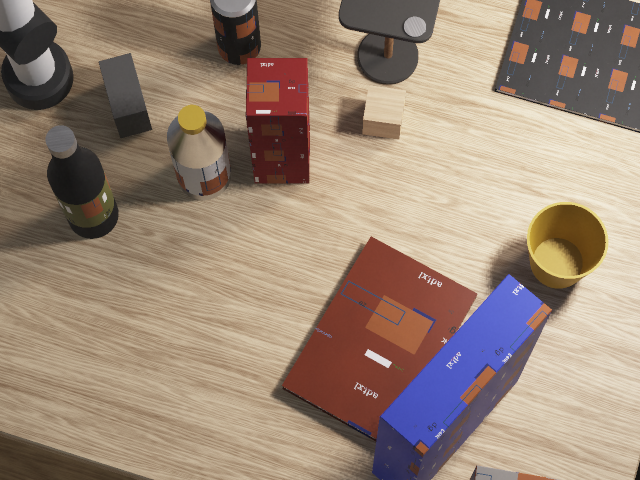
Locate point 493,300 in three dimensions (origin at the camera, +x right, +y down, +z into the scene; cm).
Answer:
(16.5, 5.8, 145.4)

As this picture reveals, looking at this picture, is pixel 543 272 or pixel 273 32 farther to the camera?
pixel 273 32

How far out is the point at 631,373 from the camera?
172.9cm

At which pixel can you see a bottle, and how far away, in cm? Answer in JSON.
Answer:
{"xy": [80, 185], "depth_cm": 164.3}

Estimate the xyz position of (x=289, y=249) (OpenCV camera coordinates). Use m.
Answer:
(-0.036, 0.011, 1.780)

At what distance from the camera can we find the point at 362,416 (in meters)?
1.699

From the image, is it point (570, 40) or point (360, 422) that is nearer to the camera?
point (360, 422)

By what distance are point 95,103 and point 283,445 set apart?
476mm

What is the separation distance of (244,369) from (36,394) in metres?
0.236

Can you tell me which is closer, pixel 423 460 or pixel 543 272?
pixel 423 460

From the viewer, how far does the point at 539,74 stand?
1.839 m

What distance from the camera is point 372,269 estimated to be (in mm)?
1754

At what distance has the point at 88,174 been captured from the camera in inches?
64.60

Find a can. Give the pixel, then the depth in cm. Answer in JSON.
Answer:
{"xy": [236, 29], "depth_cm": 176.2}

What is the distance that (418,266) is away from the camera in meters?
1.755

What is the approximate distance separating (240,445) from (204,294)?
0.181 meters

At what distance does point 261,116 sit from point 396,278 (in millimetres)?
265

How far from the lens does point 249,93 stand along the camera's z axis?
5.332 feet

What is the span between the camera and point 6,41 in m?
1.685
